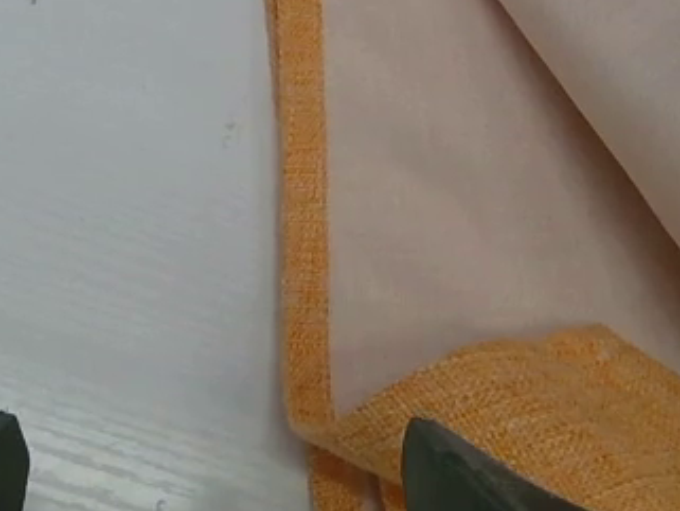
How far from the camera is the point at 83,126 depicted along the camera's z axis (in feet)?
0.766

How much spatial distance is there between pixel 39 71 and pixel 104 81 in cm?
1.9

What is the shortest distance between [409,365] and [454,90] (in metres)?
0.091

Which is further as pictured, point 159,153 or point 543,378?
point 159,153

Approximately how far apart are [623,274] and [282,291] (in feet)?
0.358

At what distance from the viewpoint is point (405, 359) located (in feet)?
0.777

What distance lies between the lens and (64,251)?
221 mm

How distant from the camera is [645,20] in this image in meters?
0.289

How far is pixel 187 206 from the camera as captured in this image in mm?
237

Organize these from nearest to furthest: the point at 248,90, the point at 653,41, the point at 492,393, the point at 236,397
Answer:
1. the point at 492,393
2. the point at 236,397
3. the point at 248,90
4. the point at 653,41

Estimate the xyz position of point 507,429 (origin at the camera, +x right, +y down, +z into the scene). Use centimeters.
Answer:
(3.8, 4.0, 19.5)

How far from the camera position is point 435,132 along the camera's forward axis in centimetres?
26.4

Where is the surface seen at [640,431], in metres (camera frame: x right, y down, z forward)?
(0.077, 0.046, 0.223)

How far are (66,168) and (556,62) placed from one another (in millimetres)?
159

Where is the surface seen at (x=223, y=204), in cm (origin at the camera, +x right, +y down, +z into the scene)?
(-3.5, -1.5, 24.1)

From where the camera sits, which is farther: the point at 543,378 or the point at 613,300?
the point at 613,300

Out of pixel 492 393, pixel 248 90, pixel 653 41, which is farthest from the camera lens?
pixel 653 41

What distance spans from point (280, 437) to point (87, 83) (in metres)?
0.116

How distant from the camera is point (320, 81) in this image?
0.841 ft

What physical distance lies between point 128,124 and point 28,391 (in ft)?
0.271

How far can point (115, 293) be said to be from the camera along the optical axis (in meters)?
0.222

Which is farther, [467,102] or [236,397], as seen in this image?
[467,102]

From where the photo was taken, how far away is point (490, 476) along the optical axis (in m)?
0.111
